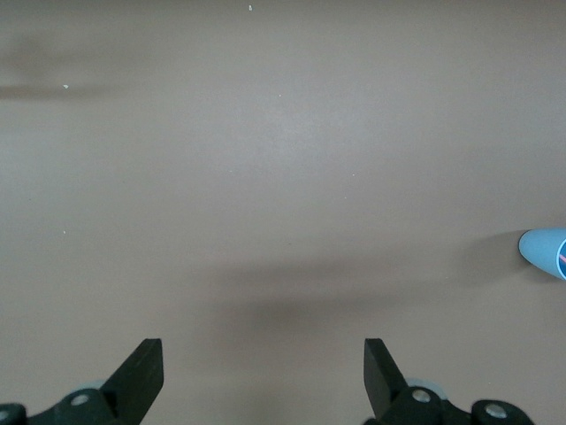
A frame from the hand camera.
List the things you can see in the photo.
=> A light blue cup-like object, two black gripper fingers and a plain greyish-beige surface.
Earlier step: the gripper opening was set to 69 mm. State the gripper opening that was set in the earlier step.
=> 69 mm
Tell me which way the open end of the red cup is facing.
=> There is no red cup in view; the cup-like object is light blue, and its open end faces right.
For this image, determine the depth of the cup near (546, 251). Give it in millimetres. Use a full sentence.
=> The distance between the camera and the cup near (546, 251) comes out to 488 mm.
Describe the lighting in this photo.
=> Dim, with soft shadows
